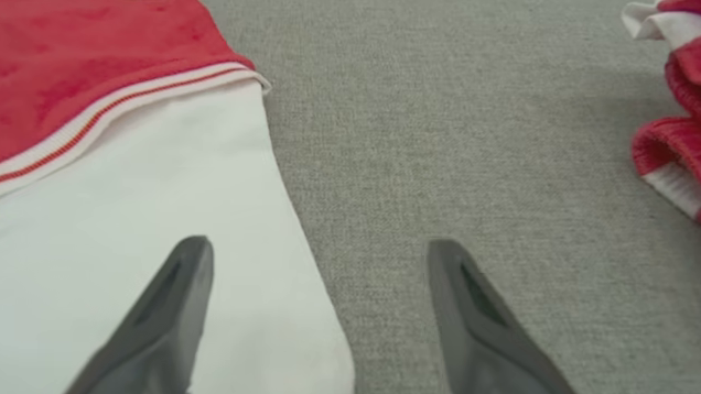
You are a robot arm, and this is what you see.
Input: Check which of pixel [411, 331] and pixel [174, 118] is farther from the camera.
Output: Pixel [174, 118]
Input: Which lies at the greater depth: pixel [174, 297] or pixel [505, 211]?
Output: Pixel [505, 211]
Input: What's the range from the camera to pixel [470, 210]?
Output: Approx. 16 centimetres
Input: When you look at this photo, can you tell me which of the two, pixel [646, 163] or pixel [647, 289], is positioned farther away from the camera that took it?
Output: Pixel [646, 163]
